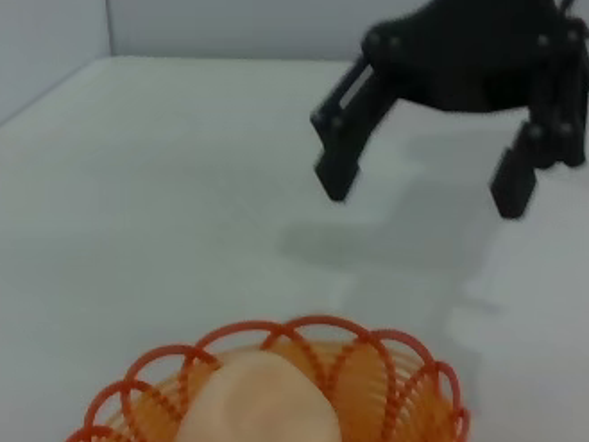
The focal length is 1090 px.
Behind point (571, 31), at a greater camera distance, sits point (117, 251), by 179 millimetres.
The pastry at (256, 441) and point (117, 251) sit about 264 millimetres from each other.
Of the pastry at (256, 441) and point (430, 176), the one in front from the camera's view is the pastry at (256, 441).
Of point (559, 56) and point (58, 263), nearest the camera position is point (559, 56).
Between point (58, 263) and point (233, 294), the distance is 108 millimetres.
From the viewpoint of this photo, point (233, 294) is 562 millimetres away.
